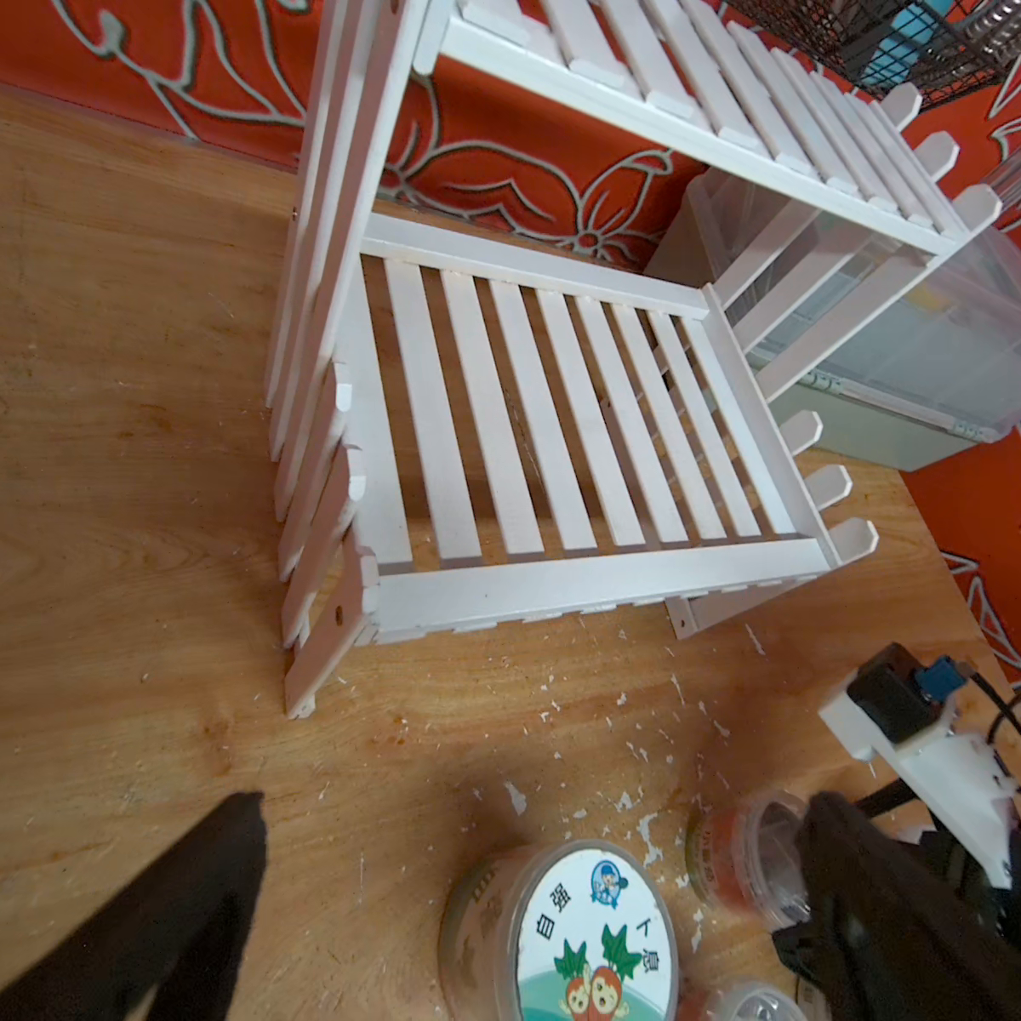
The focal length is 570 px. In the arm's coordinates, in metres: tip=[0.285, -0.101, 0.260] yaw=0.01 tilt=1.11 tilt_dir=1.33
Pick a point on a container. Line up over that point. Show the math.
Container: pixel (554, 938)
Going straight down, the gripper lands at: (298, 871)
Error right in the picture ≈ 0.093 m
Error up in the picture ≈ -0.023 m
Picture right, in the arm's axes = (cos(yaw), sin(yaw)) = (cos(0.01), sin(0.01)) = (1.000, 0.010)
Picture up, in the arm's axes = (-sin(yaw), cos(yaw)) = (-0.010, 1.000)
Move = error right · picture right + error up · picture up = 0.093 · (1.000, 0.010) + (-0.023) · (-0.010, 1.000) = (0.093, -0.022) m
New position = tip + move = (0.285, -0.101) + (0.093, -0.022) = (0.378, -0.123) m
Length of the move = √(0.093² + (-0.022)²) = 0.096 m
Lined up already (within 0.02 m)? 0.096 ≥ 0.02, so no
